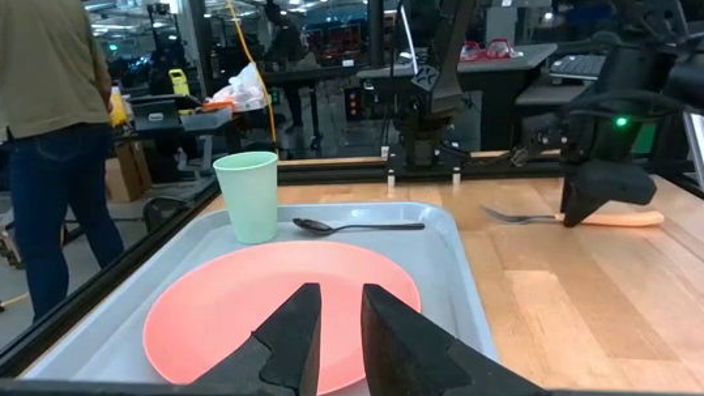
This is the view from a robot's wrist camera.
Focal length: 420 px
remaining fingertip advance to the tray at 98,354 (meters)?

0.215 metres

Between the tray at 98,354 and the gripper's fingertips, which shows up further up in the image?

the gripper's fingertips

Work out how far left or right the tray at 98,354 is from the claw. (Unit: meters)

left 0.191 metres

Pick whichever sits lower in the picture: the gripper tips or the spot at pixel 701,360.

the spot at pixel 701,360

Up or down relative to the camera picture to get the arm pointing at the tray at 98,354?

down

